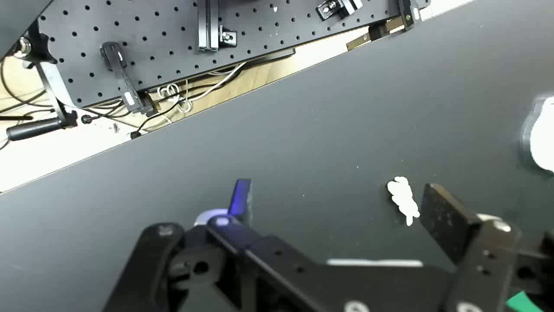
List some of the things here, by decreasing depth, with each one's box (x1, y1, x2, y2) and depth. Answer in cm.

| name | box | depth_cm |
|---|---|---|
| small white figurine | [387, 176, 420, 226] | 63.1 |
| black clamp handle | [6, 111, 77, 141] | 51.0 |
| black perforated metal board | [39, 0, 398, 107] | 48.4 |

